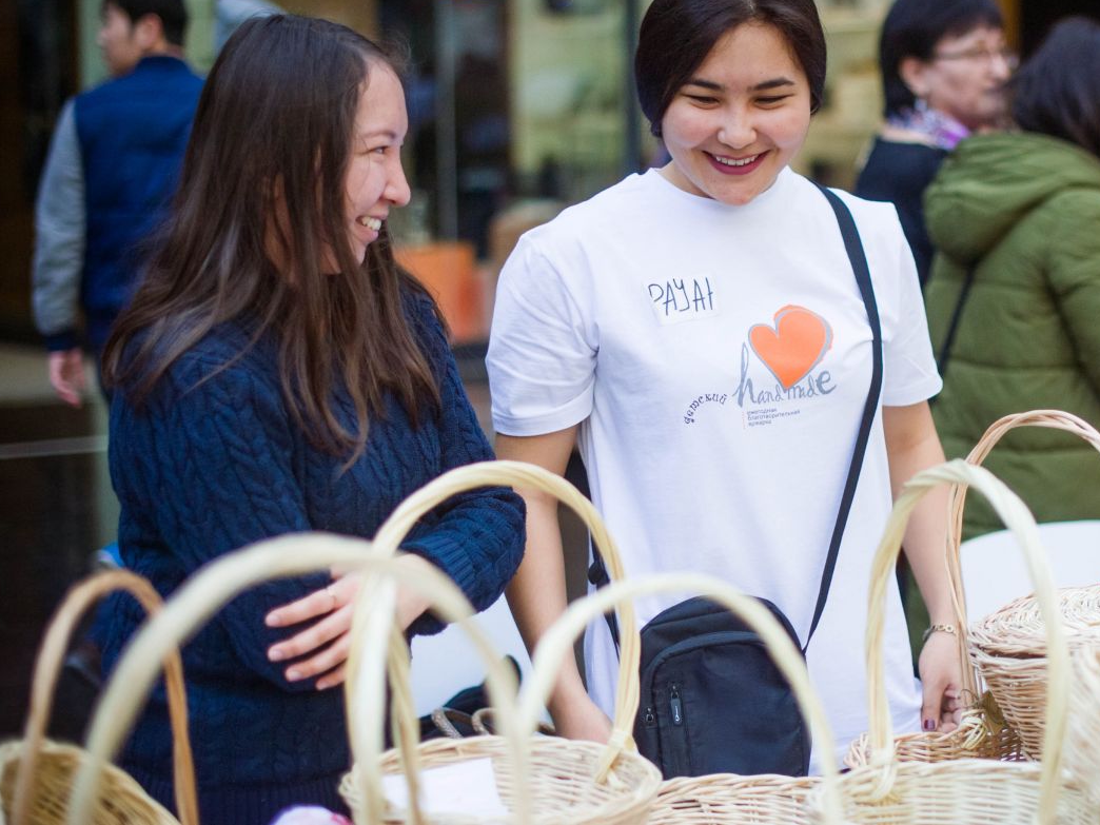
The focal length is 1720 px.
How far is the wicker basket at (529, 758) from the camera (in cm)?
149.0
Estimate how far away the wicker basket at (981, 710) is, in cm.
183.0
